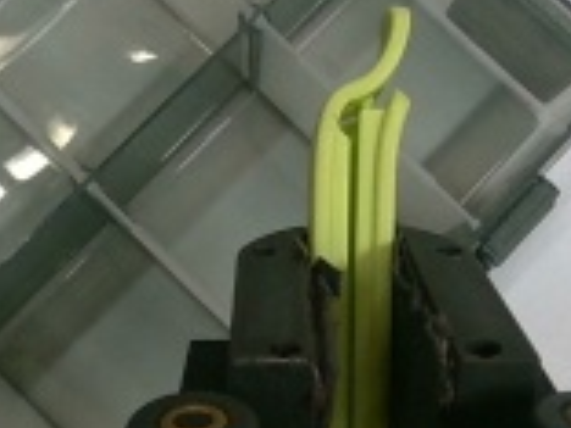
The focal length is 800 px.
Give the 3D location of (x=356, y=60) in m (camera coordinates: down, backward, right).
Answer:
(-0.039, -0.206, 0.018)

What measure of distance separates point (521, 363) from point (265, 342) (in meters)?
0.024

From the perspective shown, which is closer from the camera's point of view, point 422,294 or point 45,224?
point 422,294

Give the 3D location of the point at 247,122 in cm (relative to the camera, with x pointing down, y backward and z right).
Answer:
(-2.3, -20.2, -1.0)

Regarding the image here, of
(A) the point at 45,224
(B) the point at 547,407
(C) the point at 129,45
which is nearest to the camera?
(B) the point at 547,407

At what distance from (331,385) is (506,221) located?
0.095 meters

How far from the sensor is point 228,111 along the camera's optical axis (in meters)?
0.201

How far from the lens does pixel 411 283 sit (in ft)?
0.288

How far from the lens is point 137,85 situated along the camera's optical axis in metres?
0.203

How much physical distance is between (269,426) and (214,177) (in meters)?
0.129

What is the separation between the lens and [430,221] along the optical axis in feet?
0.545

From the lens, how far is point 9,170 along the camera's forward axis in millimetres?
198

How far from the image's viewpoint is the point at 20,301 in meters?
0.183

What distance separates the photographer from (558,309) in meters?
0.201

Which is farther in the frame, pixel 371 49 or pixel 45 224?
pixel 371 49

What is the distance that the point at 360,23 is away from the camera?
0.207m

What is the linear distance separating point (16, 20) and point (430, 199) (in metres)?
0.114
